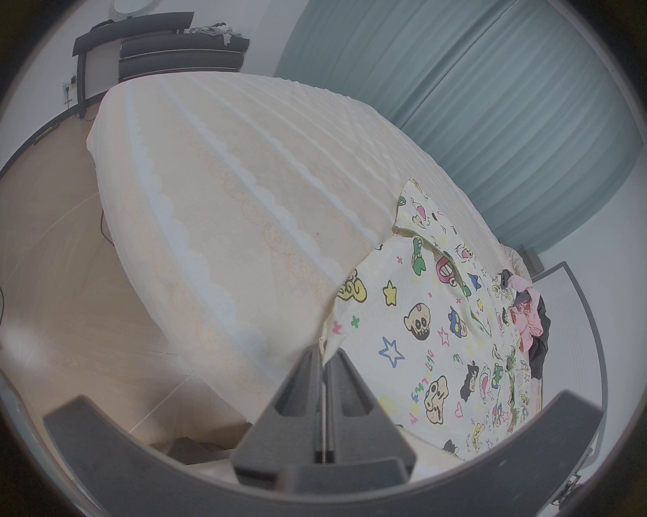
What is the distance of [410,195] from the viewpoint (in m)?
0.317

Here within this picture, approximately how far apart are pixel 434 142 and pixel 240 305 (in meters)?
1.705

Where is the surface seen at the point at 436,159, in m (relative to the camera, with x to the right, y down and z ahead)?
(0.952, -0.832, 1.175)

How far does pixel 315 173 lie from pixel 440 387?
272mm

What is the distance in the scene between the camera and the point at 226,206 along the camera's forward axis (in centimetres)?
12.5

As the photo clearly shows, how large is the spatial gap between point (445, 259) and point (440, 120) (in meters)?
1.540

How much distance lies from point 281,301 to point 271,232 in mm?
55

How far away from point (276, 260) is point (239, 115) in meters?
0.251

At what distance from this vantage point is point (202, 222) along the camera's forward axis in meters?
0.110

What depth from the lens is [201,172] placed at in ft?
0.417

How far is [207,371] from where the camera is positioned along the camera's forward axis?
87 millimetres

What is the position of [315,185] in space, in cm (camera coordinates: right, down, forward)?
(-0.8, -8.4, 19.1)

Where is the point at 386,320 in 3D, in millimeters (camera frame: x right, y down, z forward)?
(50, 48, 127)

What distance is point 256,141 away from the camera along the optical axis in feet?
0.610

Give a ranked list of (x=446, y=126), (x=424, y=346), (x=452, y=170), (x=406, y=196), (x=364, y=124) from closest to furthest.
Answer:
(x=424, y=346)
(x=406, y=196)
(x=364, y=124)
(x=446, y=126)
(x=452, y=170)

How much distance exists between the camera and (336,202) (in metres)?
0.193

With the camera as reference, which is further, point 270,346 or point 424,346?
point 424,346

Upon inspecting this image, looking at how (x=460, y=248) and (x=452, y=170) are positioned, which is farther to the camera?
(x=452, y=170)

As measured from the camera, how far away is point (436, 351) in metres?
0.142

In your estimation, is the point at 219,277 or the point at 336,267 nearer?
the point at 219,277

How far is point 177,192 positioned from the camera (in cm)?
11.0

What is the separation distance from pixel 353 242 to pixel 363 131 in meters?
0.459

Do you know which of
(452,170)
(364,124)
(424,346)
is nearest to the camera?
(424,346)
